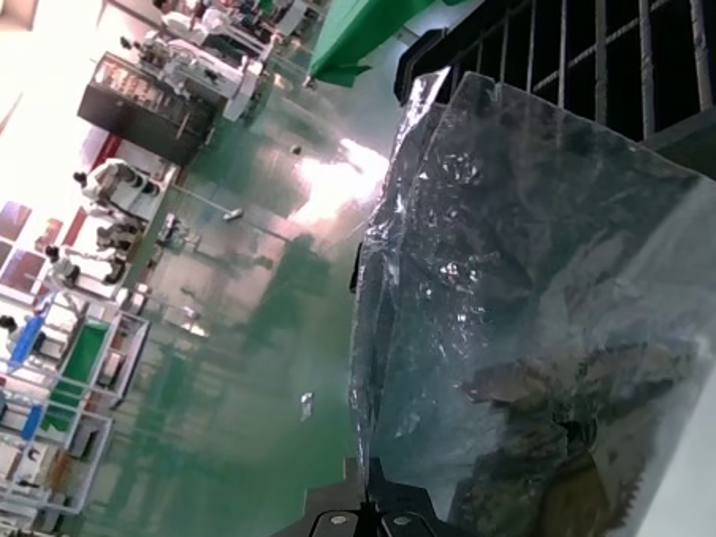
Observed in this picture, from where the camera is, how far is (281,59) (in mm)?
6019

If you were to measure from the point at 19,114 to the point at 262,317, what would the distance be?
5213 mm

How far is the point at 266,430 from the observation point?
9.779 feet

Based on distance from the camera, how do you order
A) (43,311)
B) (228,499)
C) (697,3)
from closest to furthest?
1. (697,3)
2. (228,499)
3. (43,311)

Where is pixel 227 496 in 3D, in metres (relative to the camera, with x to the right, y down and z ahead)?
(-0.645, 1.122, 3.066)

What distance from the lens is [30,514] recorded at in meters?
5.669

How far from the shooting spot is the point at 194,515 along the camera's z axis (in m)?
3.318

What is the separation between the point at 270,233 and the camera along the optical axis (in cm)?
419.0

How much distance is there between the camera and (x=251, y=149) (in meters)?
5.627

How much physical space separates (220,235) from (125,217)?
37.53 inches

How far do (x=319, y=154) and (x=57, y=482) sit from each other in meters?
4.289

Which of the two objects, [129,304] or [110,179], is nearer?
[110,179]

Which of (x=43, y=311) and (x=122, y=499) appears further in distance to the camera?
(x=43, y=311)

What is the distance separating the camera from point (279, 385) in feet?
10.042

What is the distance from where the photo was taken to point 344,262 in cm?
299.7

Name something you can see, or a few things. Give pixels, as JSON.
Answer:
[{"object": "bag", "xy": [550, 333]}]

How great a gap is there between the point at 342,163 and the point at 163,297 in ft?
11.489

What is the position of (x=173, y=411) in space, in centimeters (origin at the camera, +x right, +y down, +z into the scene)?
(-132.5, 102.1, 444.3)
